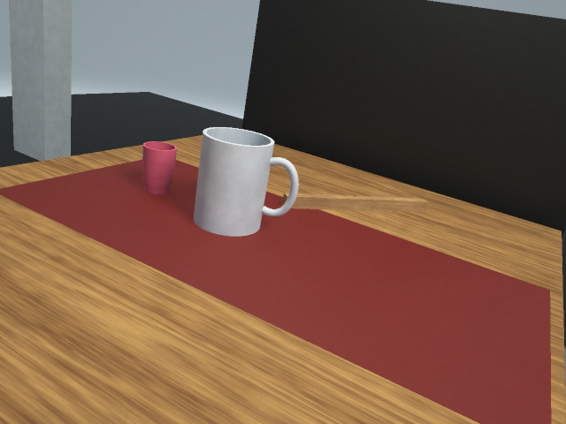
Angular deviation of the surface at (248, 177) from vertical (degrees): 0 deg
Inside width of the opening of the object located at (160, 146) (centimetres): 4.1 cm
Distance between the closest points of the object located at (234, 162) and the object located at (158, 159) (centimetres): 6.7 cm
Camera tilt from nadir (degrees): 69 deg
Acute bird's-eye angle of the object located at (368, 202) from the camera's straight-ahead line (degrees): 66 deg
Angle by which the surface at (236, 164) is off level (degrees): 90 deg
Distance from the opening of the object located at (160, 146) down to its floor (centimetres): 6.1 cm
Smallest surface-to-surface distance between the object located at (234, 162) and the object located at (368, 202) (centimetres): 7.0 cm
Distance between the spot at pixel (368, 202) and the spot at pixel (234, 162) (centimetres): 28.5 cm
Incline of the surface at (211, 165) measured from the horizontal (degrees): 90 deg
